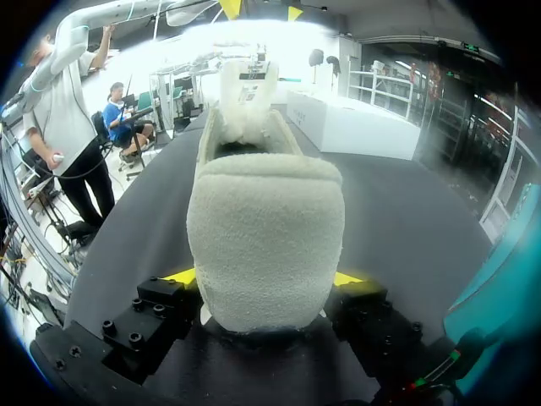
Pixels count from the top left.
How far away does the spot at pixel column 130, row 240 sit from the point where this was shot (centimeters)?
~16.4 cm
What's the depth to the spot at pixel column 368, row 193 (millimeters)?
~233 mm
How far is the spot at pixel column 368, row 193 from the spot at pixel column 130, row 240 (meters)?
~0.324 m
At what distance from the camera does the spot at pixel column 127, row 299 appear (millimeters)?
~110 mm
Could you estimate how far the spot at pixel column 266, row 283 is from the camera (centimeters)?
~6.9 cm
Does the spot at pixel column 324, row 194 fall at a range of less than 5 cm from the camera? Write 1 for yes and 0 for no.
0
